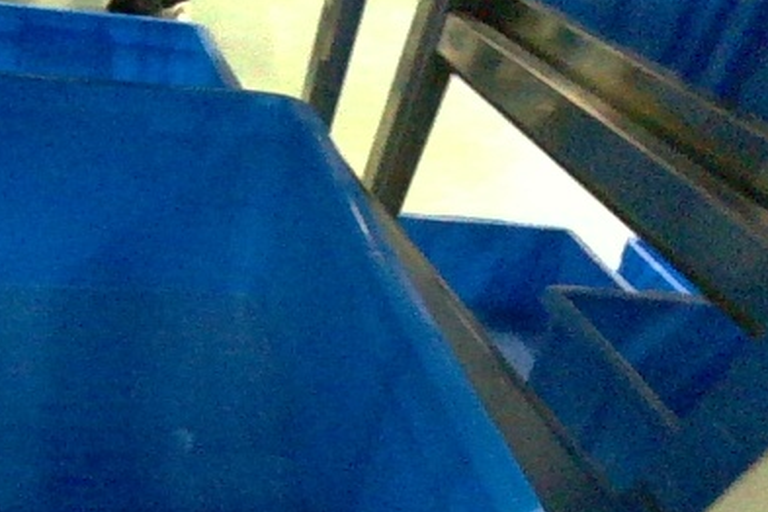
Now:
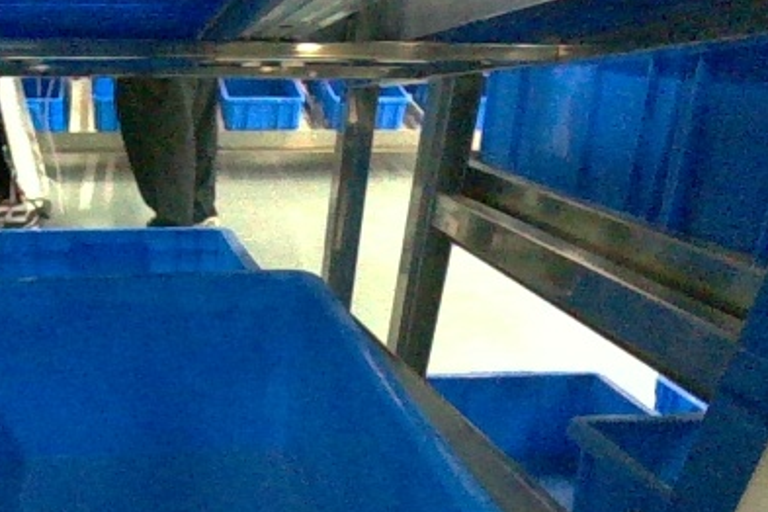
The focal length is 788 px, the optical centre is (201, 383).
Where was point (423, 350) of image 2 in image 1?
[401, 189]
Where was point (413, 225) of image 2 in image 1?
[414, 44]
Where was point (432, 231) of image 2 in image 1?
[434, 55]
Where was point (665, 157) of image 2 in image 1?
[725, 1]
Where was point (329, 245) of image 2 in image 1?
[316, 54]
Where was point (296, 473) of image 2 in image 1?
[255, 327]
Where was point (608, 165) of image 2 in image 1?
[653, 0]
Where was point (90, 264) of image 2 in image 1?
[42, 51]
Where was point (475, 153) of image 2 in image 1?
out of view
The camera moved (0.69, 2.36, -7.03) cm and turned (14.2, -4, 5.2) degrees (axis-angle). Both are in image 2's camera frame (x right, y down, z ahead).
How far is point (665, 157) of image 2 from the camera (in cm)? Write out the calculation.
Match in image 1: (725, 1)
Lens distortion: small
Without the rotation = (725, 1) rotated by (-14.2, 4, -5.2) degrees = (728, 164)
Parallax in x = 728 - 665 = 63 px
Pixels from centre = 728 - 201 = 527 px
Depth = (focal length × move right - pixels from centre × move ahead) / parallax = (788 × 0.69 - 527 × (-7.03)) / 63 = (543.72 - (-3704.81)) / 63 = 4248.53 / 63 = 67.4 cm
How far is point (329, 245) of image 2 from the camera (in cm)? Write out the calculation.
Match in image 1: (316, 54)
Lens distortion: small
Without the rotation = (316, 54) rotated by (-14.2, 4, -5.2) degrees = (343, 253)
Parallax in x = 343 - 329 = 14 px
Pixels from centre = 343 - 201 = 142 px
Depth = (focal length × move right - pixels from centre × move ahead) / parallax = (788 × 0.69 - 142 × (-7.03)) / 14 = (543.72 - (-998.26)) / 14 = 1541.98 / 14 = 110.1 cm
